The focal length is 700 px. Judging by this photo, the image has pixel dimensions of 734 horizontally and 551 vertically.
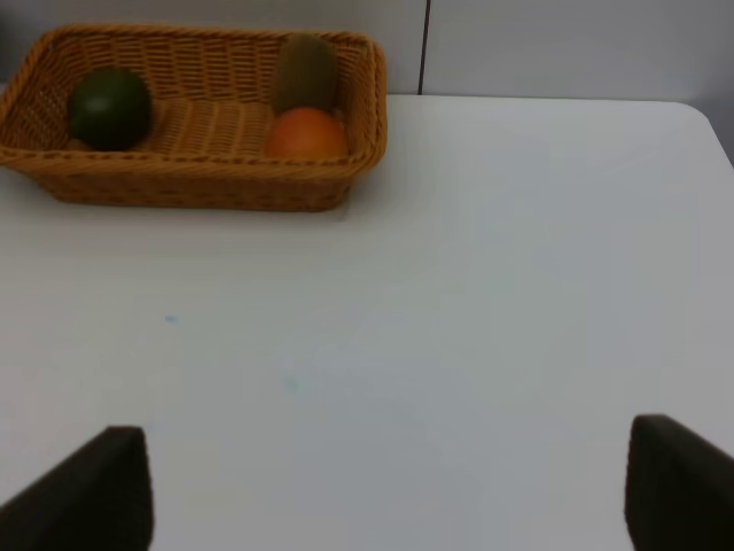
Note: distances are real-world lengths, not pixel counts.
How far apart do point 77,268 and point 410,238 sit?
25.0cm

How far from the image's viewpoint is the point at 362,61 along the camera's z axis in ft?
2.082

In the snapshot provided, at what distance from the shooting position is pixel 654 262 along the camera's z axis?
546 mm

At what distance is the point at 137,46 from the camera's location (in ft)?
2.083

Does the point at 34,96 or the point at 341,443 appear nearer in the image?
the point at 341,443

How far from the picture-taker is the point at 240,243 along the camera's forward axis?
1.769 ft

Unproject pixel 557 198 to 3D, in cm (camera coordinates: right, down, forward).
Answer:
(16.0, -6.8, 59.6)

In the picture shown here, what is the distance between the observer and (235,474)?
0.406 m

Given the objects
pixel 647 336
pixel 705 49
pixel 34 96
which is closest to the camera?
pixel 647 336

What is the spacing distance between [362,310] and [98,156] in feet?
0.736

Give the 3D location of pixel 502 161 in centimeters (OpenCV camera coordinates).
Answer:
(12.0, -10.4, 62.8)

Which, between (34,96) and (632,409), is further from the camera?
(34,96)

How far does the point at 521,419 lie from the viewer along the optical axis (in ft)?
1.446

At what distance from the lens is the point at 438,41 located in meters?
0.669

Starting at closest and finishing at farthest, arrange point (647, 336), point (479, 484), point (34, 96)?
point (479, 484), point (647, 336), point (34, 96)

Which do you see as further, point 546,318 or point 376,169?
point 376,169

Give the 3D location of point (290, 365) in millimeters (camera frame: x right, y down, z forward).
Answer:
(-52, 58, 462)

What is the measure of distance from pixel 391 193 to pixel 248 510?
0.296m

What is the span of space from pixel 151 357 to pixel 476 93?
1.397ft

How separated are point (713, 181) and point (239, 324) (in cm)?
43.3

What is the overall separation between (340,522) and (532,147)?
39.9 centimetres

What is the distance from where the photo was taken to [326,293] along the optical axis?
1.666 ft

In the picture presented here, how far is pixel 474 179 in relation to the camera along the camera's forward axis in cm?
60.8
